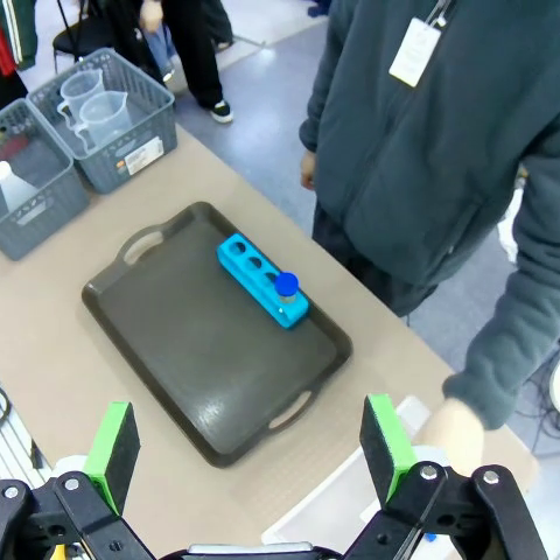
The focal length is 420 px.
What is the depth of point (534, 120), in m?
0.361
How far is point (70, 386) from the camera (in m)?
0.660
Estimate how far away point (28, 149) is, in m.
0.883
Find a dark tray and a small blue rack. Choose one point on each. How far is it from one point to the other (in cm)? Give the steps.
Dark tray: pixel (223, 368), depth: about 65.8 cm
Small blue rack: pixel (240, 259), depth: about 67.0 cm
Difference in the image plane: about 17.3 cm
Depth difference = 67.0 - 65.8 = 1.2 cm
Distance = sqrt(difference in the image plane^2 + depth difference^2) = sqrt(17.3^2 + 1.2^2) = 17.3 cm
